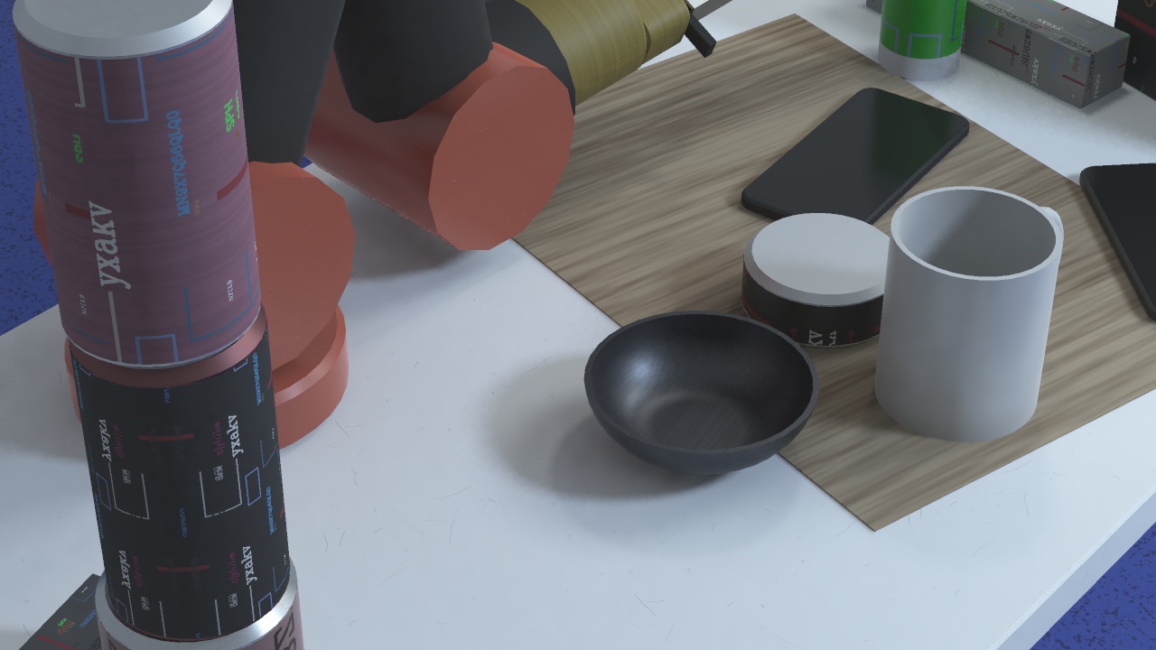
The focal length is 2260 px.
Comparing the can at (817, 279) with the spot at pixel (110, 138), the object at greater depth is the can at (817, 279).
The range from the camera to the phone at (858, 159) is 132.8 cm.
The range from the camera to the spot at pixel (503, 189) is 122.0 cm.
The picture puts the spot at pixel (1076, 171) at a depth of 133.6 cm.
In this image, the depth of the spot at pixel (803, 225) is roughly 122.3 cm.
A straight line from the spot at pixel (110, 138) to the can at (817, 279) would be 56.9 cm long.
